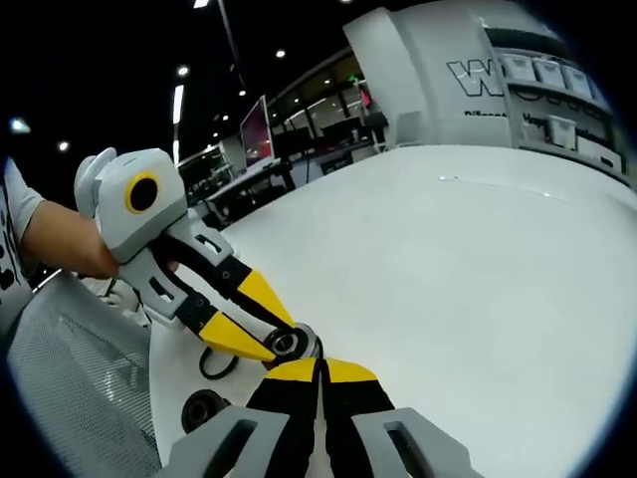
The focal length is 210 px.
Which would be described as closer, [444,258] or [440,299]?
[440,299]

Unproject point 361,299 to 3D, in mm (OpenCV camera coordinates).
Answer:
(35, 38, 171)

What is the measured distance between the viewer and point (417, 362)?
107 millimetres

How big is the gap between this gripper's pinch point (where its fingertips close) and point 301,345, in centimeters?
1.7

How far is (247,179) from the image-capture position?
0.60 meters

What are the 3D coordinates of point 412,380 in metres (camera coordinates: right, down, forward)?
(0.054, 0.074, 0.098)

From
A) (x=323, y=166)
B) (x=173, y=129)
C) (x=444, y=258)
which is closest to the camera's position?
(x=444, y=258)

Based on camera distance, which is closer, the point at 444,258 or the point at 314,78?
the point at 444,258

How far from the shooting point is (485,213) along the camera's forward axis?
0.21 m

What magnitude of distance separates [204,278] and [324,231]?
0.20 meters

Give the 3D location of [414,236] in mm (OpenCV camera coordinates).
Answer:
(108, -20, 225)

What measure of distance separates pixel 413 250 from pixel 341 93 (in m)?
3.63

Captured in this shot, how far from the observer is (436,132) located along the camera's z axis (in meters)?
1.55

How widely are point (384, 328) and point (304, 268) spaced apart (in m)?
0.13

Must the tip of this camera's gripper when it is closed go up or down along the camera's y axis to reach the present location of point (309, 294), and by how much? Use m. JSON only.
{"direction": "up", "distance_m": 0.023}

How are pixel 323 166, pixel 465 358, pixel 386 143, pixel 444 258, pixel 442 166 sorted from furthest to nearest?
pixel 386 143 → pixel 323 166 → pixel 442 166 → pixel 444 258 → pixel 465 358

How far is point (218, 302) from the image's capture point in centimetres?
23.5

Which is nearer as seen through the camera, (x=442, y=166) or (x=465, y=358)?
(x=465, y=358)

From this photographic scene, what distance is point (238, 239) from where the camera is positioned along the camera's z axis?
0.42 metres

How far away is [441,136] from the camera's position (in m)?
1.51

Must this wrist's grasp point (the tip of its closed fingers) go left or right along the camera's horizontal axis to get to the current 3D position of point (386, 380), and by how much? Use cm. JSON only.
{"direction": "right", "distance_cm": 3.5}

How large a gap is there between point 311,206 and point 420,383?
0.40 meters

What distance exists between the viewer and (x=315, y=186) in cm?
62.6

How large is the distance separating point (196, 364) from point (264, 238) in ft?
0.84

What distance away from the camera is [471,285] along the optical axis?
138 millimetres

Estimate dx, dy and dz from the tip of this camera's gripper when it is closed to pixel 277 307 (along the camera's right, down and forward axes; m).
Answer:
(-0.033, -0.026, 0.011)

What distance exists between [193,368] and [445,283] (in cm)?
23.7
